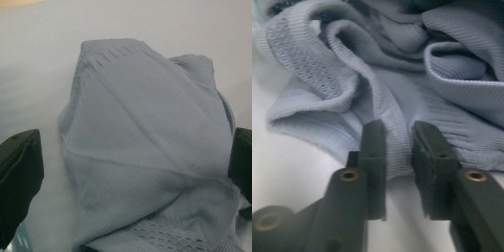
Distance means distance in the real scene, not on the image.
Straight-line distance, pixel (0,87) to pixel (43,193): 13 cm.
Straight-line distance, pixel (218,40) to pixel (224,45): 1 cm.
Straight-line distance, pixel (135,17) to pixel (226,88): 16 cm.
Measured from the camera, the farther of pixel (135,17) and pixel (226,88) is pixel (135,17).
